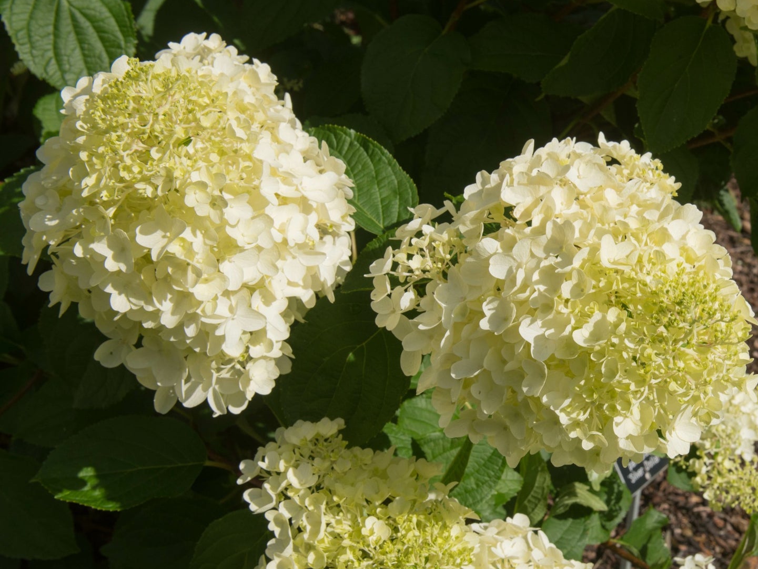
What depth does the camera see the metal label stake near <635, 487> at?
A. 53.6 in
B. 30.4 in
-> B.
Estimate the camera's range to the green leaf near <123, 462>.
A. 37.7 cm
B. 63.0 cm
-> B.
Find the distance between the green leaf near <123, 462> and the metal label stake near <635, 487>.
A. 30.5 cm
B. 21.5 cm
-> A.
